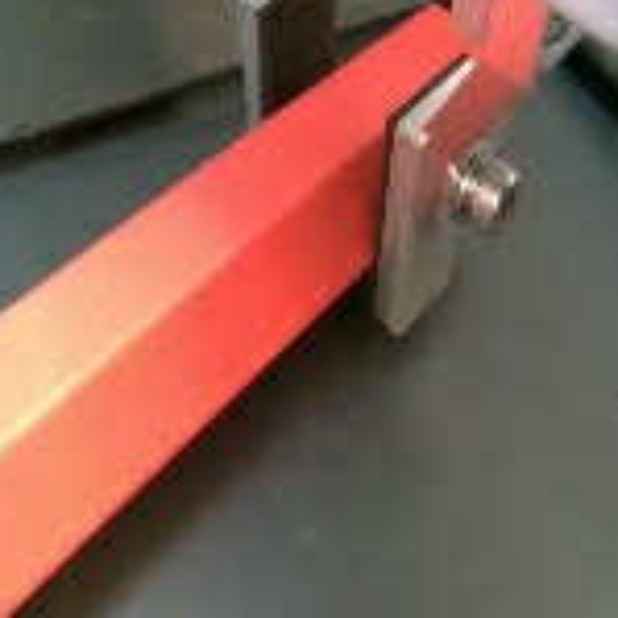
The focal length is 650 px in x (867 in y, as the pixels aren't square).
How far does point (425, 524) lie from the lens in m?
0.126

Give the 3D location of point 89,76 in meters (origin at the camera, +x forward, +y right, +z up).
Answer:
(0.170, -0.057, 0.045)

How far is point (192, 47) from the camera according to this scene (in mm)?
180

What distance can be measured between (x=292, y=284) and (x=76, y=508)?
2.00 inches

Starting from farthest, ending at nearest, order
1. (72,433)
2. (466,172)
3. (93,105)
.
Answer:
(93,105), (466,172), (72,433)

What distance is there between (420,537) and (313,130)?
65mm

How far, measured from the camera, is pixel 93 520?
111mm

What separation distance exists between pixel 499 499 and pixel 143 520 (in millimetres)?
71

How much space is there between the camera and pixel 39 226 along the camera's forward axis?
0.160 meters

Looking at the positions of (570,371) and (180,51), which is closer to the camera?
(570,371)

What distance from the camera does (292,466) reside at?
13.1 centimetres

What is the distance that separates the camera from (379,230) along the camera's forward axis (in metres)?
0.144

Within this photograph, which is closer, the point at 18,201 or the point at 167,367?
the point at 167,367

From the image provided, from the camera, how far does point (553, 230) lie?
0.172 meters

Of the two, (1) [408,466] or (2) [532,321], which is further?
(2) [532,321]

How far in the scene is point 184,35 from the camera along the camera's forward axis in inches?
7.04

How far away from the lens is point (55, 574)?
116 millimetres

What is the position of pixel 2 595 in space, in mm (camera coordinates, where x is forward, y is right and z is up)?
(102, -50, -35)

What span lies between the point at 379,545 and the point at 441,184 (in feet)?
0.178

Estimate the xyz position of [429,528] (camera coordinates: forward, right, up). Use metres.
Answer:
(0.126, 0.024, -0.032)

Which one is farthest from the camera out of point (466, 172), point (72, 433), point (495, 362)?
point (495, 362)

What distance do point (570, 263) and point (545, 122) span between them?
45 millimetres
